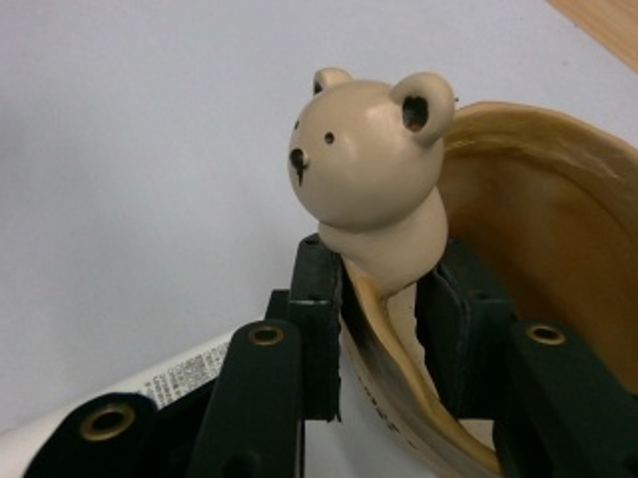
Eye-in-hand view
Which sits further from the lens, pixel (278,58) or pixel (212,355)?
pixel (278,58)
Which sits further from the lens, pixel (244,138) or pixel (397,160)?
pixel (244,138)
depth from camera for pixel (631,114)
No need to be exact.
0.20 meters
